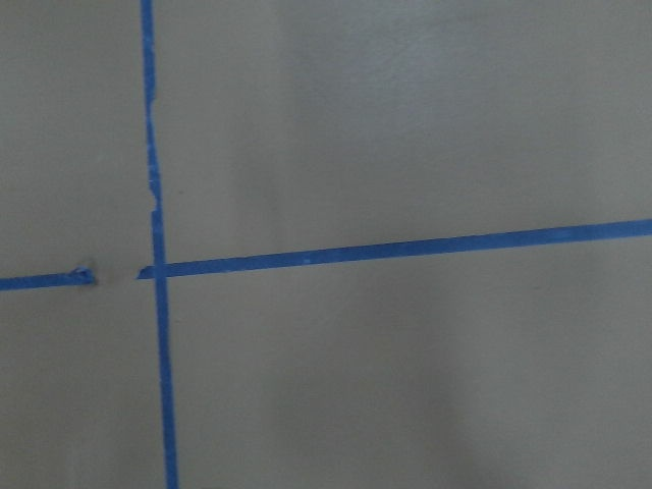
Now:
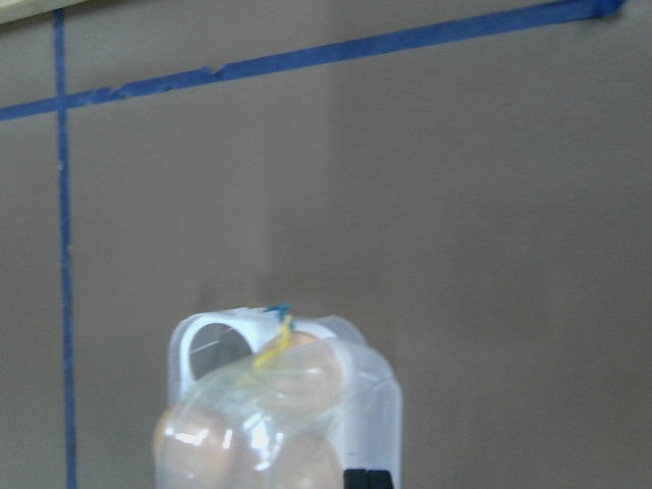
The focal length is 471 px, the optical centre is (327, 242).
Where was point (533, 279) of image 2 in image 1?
[91, 448]
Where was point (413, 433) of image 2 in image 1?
out of view
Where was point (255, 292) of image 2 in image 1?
out of view
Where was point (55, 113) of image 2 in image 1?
out of view
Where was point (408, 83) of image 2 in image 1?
[18, 317]
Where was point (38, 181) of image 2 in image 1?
out of view
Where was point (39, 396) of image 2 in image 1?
out of view
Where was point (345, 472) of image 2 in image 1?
out of view
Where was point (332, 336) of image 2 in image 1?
out of view
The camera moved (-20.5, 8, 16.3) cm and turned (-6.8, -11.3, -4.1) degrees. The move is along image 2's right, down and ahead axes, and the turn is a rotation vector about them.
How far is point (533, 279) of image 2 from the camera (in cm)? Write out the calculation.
Same point in image 1: (91, 448)
Lens distortion: small
Without the rotation = (91, 448) rotated by (6.8, 11.3, 4.1) degrees = (194, 360)
Shift in x = 194 - 533 = -339 px
Pixels from centre = 194 - 327 = -133 px
Depth = (focal length * move right - pixels from centre * move ahead) / shift = (471 * (-20.5) - (-133) * 16.3) / (-339) = (-9655.5 - (-2167.9)) / (-339) = -7487.6 / (-339) = 22.1 cm
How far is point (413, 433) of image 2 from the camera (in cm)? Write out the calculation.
Same point in image 1: out of view, so can't triangulate
Depth by eye ~ 24.4 cm
